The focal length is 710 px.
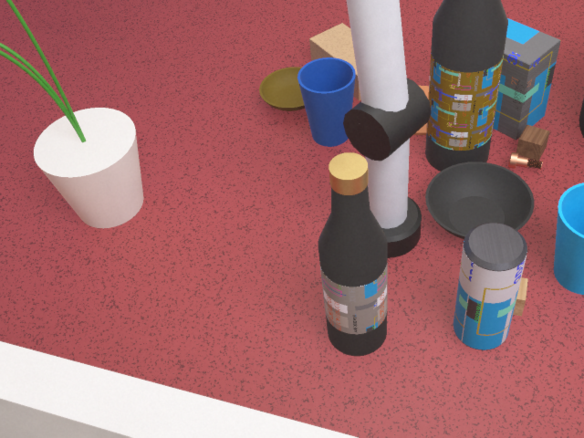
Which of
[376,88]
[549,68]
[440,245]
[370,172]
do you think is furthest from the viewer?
[549,68]

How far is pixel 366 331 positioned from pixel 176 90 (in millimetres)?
505

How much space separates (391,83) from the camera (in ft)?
2.045

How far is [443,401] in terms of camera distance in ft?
2.165

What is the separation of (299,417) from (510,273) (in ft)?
0.766

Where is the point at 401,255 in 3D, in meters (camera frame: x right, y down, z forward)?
(0.119, 0.039, 0.772)

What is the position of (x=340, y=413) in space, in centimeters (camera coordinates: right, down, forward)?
(4.5, 18.1, 66.1)

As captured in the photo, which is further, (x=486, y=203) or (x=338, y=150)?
(x=338, y=150)

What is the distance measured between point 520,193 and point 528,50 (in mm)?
165

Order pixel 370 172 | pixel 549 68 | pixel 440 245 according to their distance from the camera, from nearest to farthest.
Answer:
pixel 370 172 < pixel 440 245 < pixel 549 68

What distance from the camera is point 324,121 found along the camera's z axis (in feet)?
2.845

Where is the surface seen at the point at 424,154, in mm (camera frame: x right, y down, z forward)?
(163, -79, 877)

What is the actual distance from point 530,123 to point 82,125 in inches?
21.22

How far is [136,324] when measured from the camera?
0.751m

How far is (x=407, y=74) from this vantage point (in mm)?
986

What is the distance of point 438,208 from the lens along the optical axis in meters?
0.799

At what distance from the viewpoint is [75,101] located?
40.09 inches

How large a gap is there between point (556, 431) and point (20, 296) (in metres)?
0.568

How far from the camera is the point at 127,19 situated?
1.150m

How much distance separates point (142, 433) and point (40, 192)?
726 mm

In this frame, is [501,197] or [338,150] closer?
[501,197]

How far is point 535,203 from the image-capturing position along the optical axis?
0.808 m

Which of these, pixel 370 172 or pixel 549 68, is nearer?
pixel 370 172
